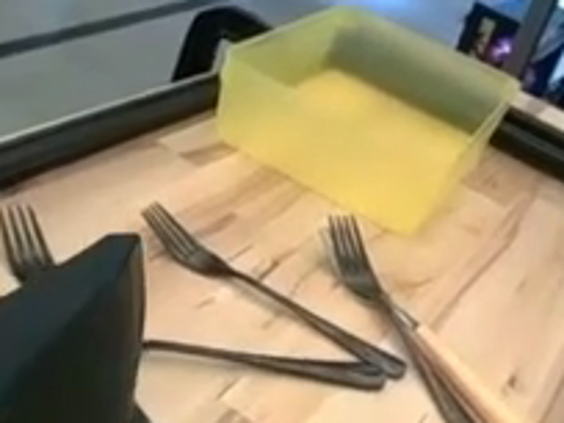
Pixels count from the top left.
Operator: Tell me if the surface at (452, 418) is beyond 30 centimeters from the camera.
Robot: yes
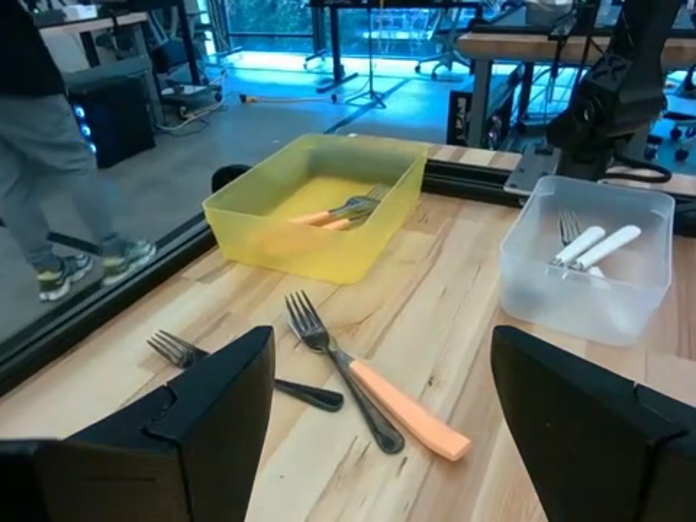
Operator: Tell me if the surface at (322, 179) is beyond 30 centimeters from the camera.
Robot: yes
